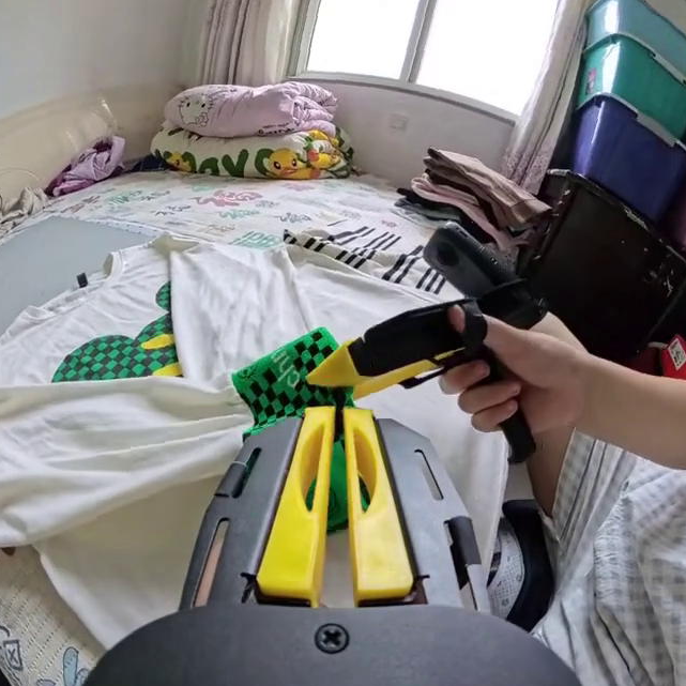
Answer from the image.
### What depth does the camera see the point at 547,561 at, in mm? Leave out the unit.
315

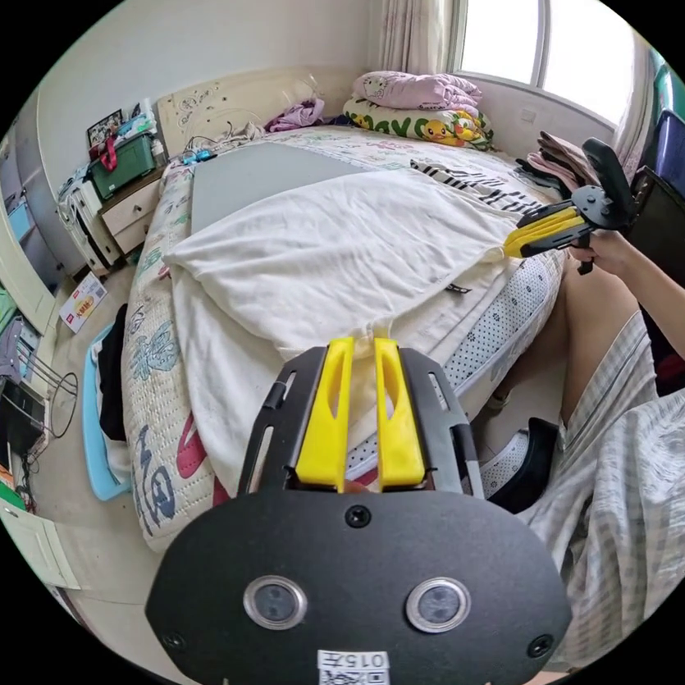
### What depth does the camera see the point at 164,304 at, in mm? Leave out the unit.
258

